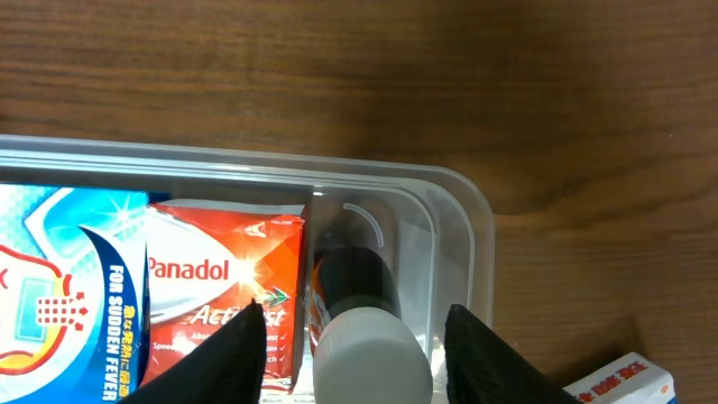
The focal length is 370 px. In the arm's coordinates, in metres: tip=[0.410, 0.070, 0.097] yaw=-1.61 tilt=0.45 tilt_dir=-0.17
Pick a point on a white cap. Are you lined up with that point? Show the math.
White cap: at (373, 370)
Where the gripper would land: (354, 334)
Gap right in the picture ≈ 0.002 m
Gap up in the picture ≈ 0.002 m
Picture right, in the arm's axes = (cos(yaw), sin(yaw)) = (cos(-1.61), sin(-1.61)) = (-0.039, -0.999)
Picture up, in the arm's axes = (-sin(yaw), cos(yaw)) = (0.999, -0.039)
Move = gap right × picture right + gap up × picture up = 0.002 × (-0.039, -0.999) + 0.002 × (0.999, -0.039) = (0.002, -0.002) m
Target = tip + move = (0.410, 0.070) + (0.002, -0.002) = (0.412, 0.068) m
Length of the move = √(0.002² + (-0.002)²) = 0.003 m
Lined up (within 0.02 m)? 0.003 < 0.02, so yes
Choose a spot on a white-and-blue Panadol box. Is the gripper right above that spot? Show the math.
White-and-blue Panadol box: at (73, 247)
Where the gripper would land: (354, 334)
Gap right in the picture ≈ -0.124 m
Gap up in the picture ≈ 0.013 m
Picture right, in the arm's axes = (cos(yaw), sin(yaw)) = (cos(-1.61), sin(-1.61)) = (-0.039, -0.999)
Picture up, in the arm's axes = (-sin(yaw), cos(yaw)) = (0.999, -0.039)
Move = gap right × picture right + gap up × picture up = -0.124 × (-0.039, -0.999) + 0.013 × (0.999, -0.039) = (0.018, 0.123) m
Target = tip + move = (0.410, 0.070) + (0.018, 0.123) = (0.428, 0.193) m
Length of the move = √(0.018² + 0.123²) = 0.124 m
Lined up (within 0.02 m)? 0.124 ≥ 0.02, so no
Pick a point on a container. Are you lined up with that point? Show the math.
Container: at (334, 183)
Where the gripper would land: (354, 334)
Gap right in the picture ≈ -0.005 m
Gap up in the picture ≈ 0.046 m
Picture right, in the arm's axes = (cos(yaw), sin(yaw)) = (cos(-1.61), sin(-1.61)) = (-0.039, -0.999)
Picture up, in the arm's axes = (-sin(yaw), cos(yaw)) = (0.999, -0.039)
Move = gap right × picture right + gap up × picture up = -0.005 × (-0.039, -0.999) + 0.046 × (0.999, -0.039) = (0.046, 0.003) m
Target = tip + move = (0.410, 0.070) + (0.046, 0.003) = (0.456, 0.073) m
Length of the move = √(0.046² + 0.003²) = 0.046 m
Lined up (within 0.02 m)? 0.046 ≥ 0.02, so no
